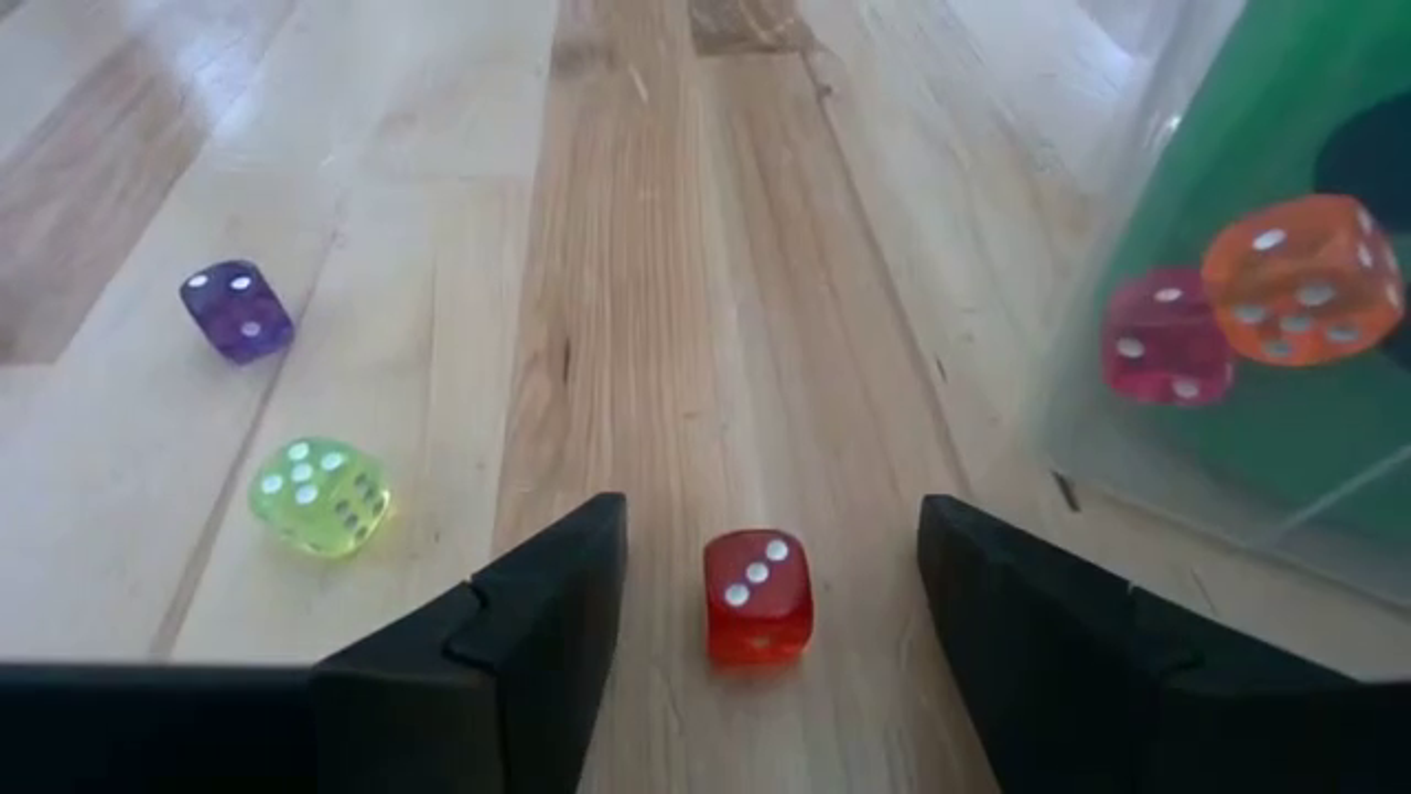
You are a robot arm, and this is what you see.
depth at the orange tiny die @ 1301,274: 3.0 in
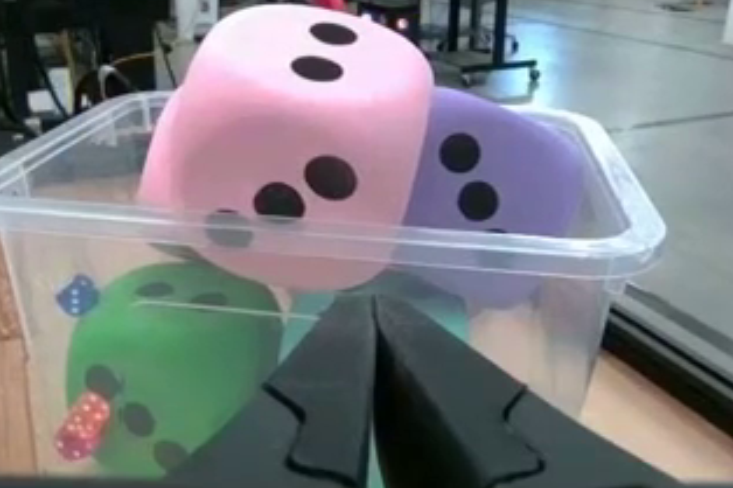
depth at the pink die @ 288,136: 9.4 in
